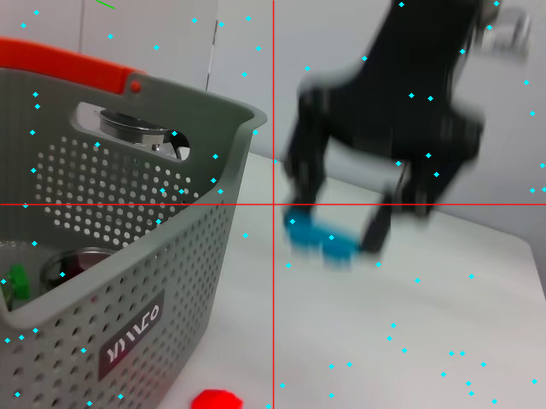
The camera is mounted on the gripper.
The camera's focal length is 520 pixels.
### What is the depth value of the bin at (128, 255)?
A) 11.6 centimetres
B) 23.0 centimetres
B

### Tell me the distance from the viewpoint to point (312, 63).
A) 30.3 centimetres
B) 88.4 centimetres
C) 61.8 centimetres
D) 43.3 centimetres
B

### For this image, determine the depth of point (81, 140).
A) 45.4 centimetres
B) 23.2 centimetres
A

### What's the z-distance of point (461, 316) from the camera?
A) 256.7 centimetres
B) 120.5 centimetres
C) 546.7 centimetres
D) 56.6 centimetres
D

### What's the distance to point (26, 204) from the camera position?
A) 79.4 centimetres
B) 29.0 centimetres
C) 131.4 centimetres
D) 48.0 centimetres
D

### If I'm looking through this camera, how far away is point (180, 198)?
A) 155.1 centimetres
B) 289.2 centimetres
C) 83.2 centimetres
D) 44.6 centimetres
D

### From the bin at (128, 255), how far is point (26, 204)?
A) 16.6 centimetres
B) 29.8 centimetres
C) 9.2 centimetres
B

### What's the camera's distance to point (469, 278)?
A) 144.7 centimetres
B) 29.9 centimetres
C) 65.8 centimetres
C

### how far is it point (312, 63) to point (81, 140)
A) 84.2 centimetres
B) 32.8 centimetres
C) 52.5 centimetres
C

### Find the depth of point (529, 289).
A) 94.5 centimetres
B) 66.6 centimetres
B

